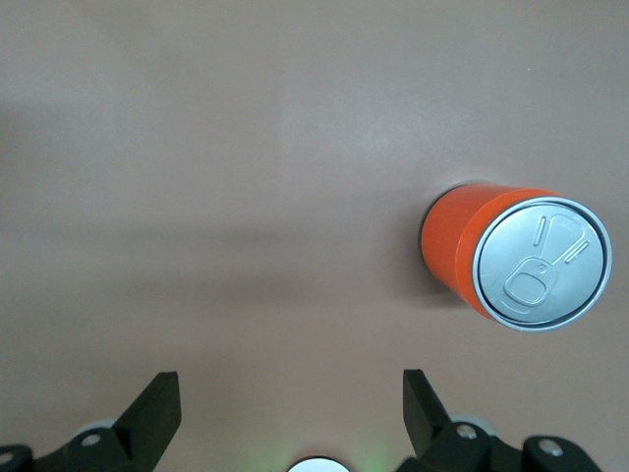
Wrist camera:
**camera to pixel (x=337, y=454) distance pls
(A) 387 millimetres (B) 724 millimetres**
(B)

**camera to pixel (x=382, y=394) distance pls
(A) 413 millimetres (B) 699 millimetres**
(B)

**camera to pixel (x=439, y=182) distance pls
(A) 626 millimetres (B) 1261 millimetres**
(A)

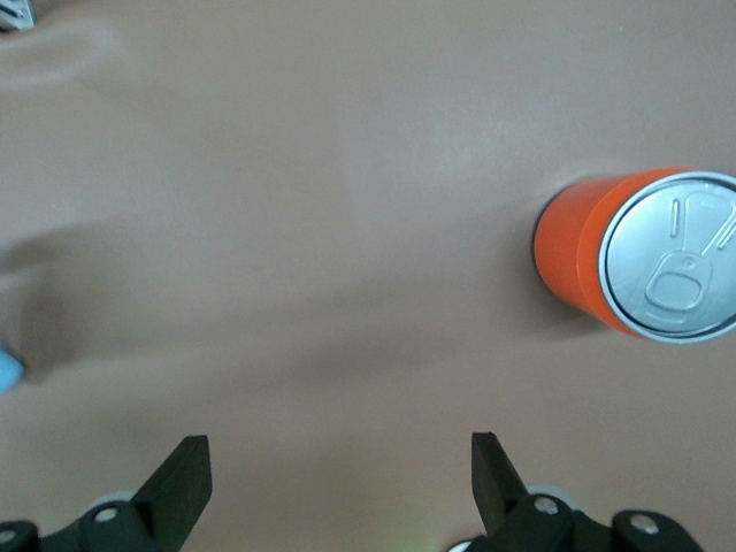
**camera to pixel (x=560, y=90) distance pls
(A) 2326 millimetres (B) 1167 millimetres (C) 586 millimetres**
(C)

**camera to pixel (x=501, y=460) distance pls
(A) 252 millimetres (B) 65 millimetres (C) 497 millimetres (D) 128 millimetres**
(D)

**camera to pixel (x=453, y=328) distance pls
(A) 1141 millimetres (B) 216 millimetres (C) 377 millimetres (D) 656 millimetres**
(D)

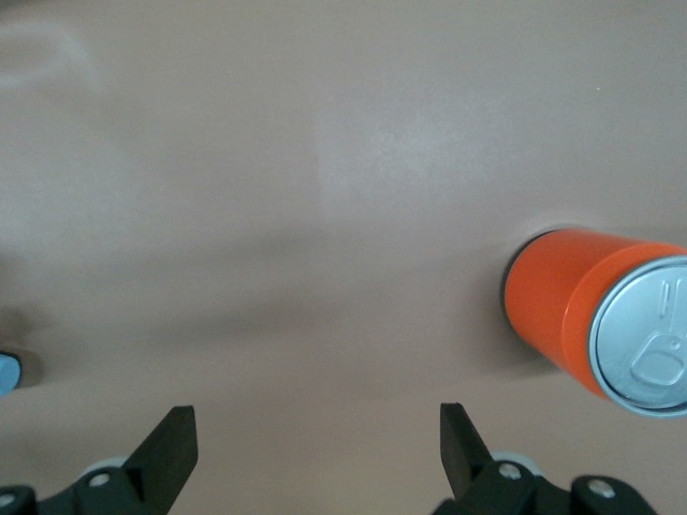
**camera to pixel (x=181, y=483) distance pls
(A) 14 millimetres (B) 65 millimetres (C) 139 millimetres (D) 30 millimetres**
(C)

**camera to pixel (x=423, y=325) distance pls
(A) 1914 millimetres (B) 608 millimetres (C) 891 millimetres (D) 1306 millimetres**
(B)

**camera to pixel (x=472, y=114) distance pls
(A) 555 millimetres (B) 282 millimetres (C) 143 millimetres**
(A)

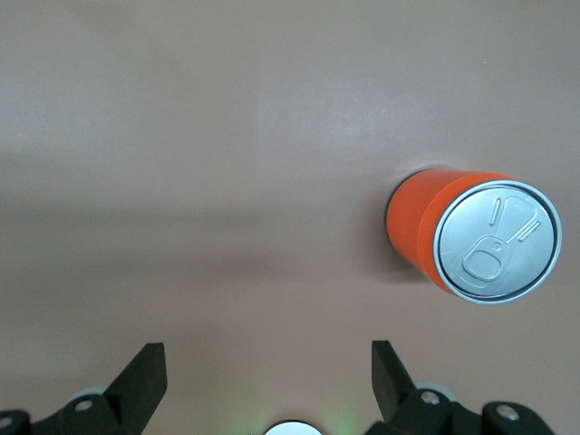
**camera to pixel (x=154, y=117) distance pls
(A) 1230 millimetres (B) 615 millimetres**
(B)

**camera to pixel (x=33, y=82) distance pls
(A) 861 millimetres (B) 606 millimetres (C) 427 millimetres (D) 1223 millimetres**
(B)

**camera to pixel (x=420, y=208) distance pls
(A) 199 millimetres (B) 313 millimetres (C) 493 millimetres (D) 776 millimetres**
(C)

